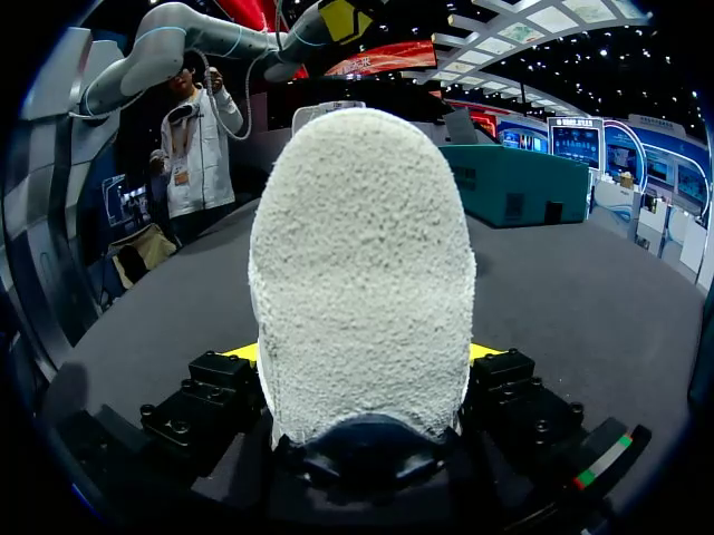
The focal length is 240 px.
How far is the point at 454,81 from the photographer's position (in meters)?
4.285

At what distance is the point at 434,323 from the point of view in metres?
0.061

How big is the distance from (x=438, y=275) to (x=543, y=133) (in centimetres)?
704.1

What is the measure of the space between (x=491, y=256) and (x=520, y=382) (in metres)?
0.235

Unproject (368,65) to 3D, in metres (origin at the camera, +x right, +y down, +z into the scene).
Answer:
(0.134, -3.889, 3.649)

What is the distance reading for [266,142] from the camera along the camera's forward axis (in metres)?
2.238

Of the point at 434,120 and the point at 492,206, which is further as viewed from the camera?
the point at 434,120

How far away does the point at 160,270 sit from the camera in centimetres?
29.8

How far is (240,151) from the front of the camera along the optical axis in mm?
2223

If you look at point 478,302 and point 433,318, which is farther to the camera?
point 478,302

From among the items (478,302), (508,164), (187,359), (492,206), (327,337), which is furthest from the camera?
(492,206)

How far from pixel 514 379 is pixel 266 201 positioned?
0.098 metres

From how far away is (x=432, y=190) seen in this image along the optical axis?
0.200 feet

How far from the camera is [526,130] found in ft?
14.072

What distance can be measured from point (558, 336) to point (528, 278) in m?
0.093

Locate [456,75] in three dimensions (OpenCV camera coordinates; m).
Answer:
(2.320, -4.448, 4.187)

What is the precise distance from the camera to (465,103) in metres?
4.509

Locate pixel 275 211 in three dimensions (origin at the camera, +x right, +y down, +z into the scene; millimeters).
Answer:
(-23, -12, 60)

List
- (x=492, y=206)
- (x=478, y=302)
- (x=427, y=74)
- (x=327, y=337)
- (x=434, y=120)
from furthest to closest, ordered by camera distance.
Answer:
(x=427, y=74) > (x=434, y=120) > (x=492, y=206) > (x=478, y=302) > (x=327, y=337)

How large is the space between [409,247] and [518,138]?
6489 millimetres

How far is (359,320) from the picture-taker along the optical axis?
58mm

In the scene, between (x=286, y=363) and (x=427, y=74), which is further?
(x=427, y=74)
